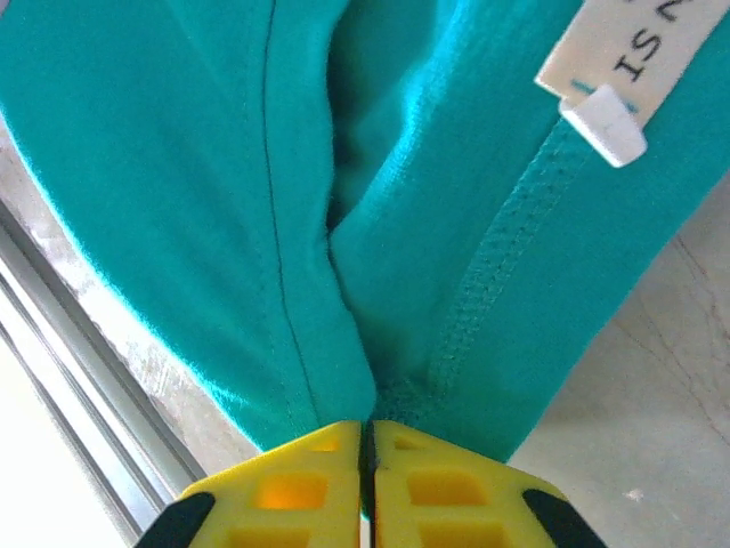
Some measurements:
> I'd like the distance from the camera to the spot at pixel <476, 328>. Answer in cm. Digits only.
9.2
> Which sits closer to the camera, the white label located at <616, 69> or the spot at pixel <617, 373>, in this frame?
white label located at <616, 69>
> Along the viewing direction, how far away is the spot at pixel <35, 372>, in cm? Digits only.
24.2
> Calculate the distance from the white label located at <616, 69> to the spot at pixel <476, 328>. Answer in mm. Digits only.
51
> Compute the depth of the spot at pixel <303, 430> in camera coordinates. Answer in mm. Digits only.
104
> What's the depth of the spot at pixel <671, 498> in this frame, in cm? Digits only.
8.8
